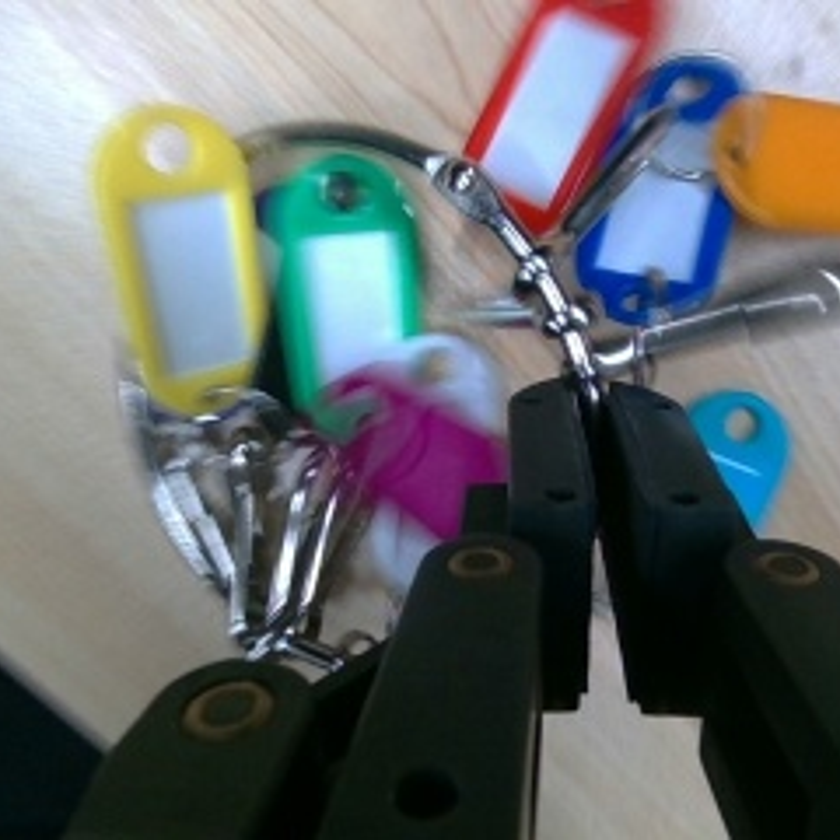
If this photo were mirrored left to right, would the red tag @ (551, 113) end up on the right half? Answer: no
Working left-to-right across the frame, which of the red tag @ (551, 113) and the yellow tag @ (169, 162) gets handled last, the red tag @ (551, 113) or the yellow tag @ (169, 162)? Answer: the red tag
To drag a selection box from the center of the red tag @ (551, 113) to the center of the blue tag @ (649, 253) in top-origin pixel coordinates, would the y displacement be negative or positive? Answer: positive
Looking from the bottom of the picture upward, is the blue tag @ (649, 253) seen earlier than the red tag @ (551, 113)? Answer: yes
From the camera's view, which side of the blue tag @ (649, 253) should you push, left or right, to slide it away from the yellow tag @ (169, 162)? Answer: left
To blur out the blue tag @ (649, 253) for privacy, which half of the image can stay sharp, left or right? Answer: left
